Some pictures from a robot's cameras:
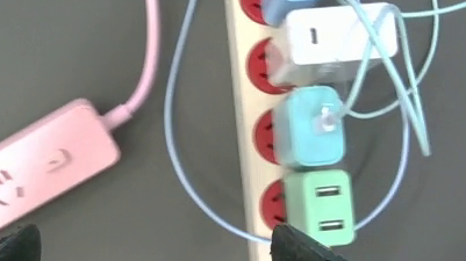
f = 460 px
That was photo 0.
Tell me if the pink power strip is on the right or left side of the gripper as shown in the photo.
left
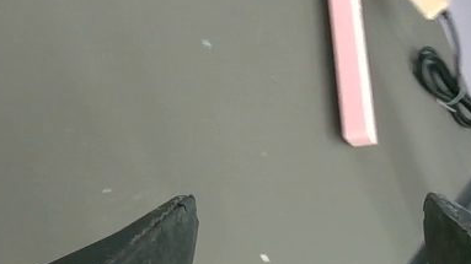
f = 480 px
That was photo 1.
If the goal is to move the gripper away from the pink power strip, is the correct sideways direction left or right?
left
